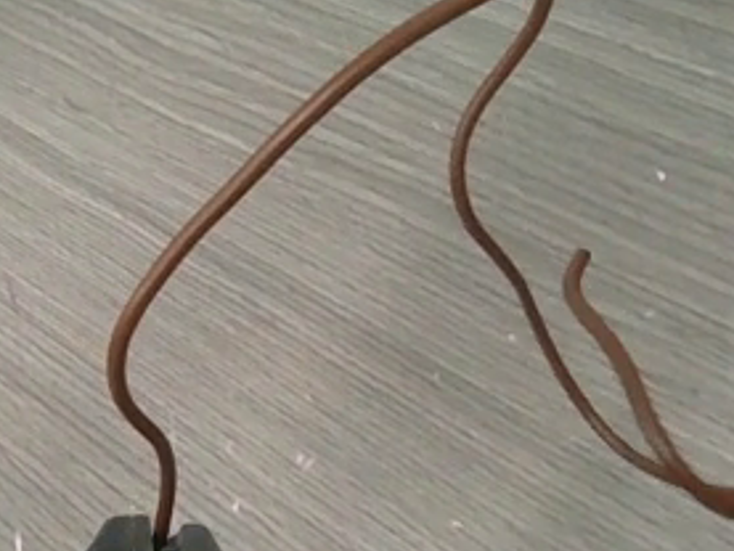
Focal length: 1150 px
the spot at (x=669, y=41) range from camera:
31 cm
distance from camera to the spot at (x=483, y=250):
31 cm
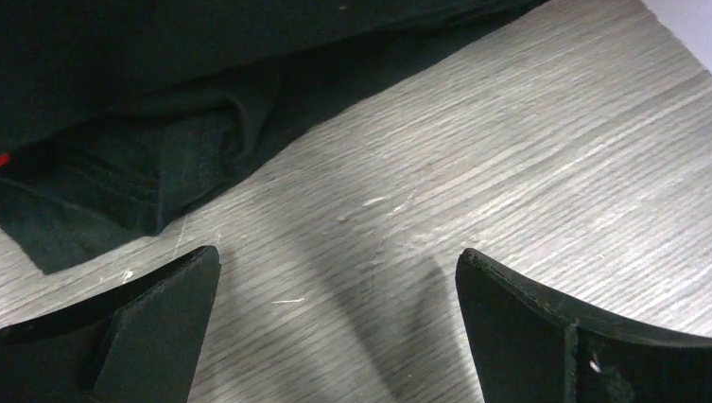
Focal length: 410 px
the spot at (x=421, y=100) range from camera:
20 cm
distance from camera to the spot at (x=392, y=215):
18 cm
